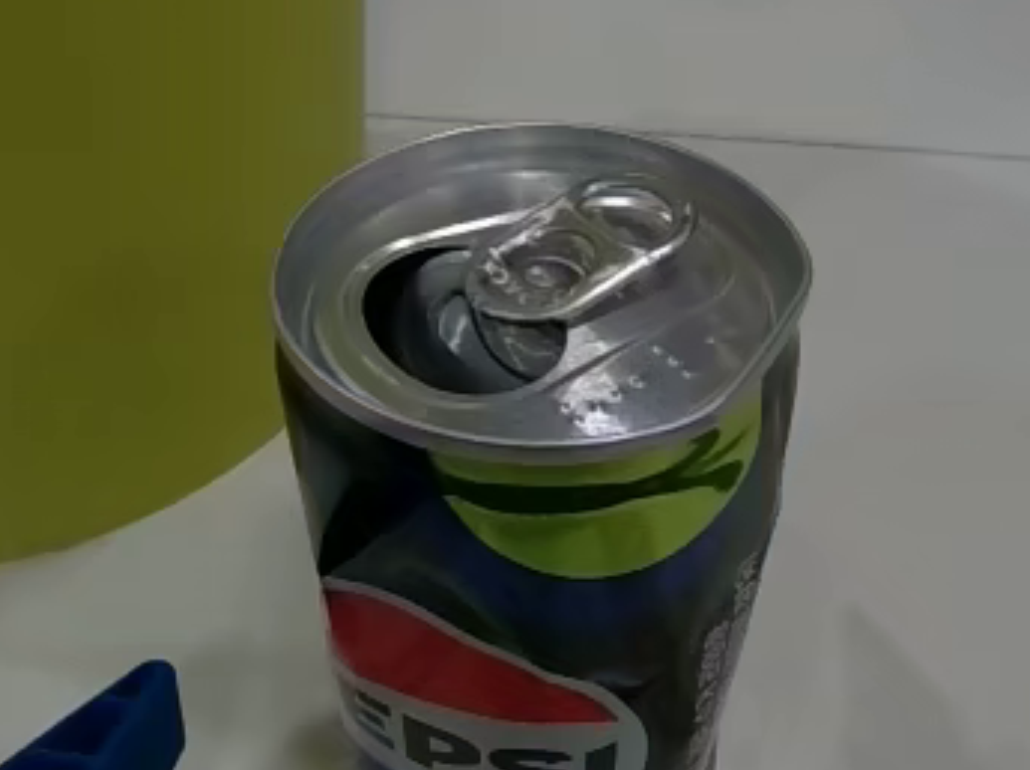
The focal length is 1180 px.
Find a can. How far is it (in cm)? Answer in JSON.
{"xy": [538, 553], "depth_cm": 10.3}
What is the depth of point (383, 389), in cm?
10.3
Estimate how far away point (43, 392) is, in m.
0.197
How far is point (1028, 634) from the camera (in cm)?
20.8
